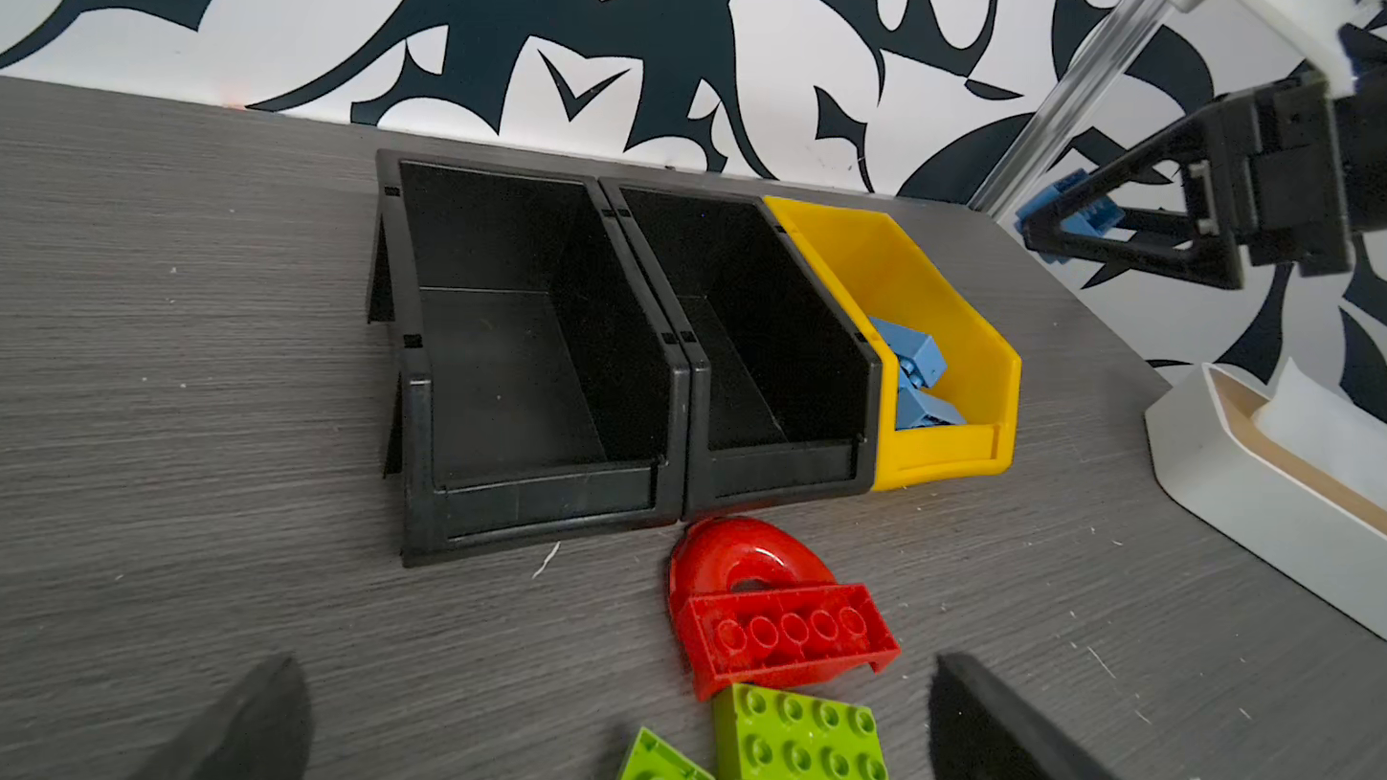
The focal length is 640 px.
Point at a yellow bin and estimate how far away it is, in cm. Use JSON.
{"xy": [871, 265], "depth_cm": 47.7}
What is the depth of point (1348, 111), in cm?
24.2
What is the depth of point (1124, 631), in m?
0.38
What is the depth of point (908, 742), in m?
0.29
